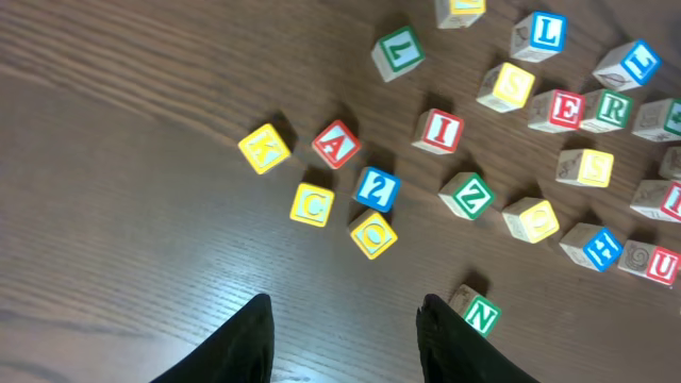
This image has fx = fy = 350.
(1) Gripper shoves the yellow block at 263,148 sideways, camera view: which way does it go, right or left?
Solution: left
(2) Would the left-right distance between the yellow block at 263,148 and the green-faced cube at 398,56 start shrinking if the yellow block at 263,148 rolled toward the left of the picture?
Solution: no
